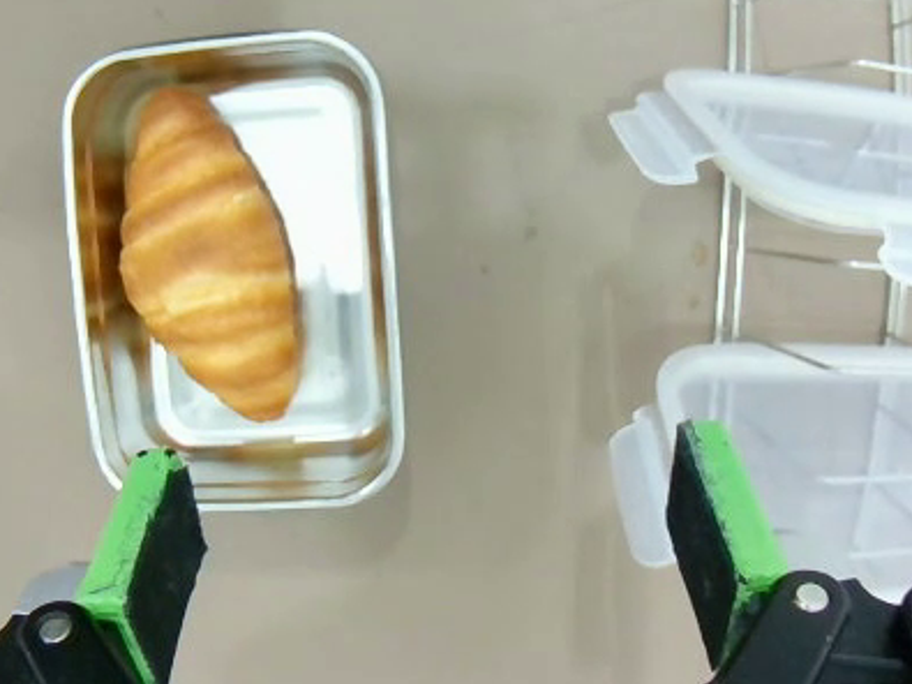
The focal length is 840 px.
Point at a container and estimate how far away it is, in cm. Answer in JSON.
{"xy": [296, 95], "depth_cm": 36.3}
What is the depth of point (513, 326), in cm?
37.4
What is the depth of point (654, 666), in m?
0.392
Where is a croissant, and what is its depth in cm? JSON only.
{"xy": [204, 246], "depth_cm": 32.3}
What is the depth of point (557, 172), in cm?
36.7
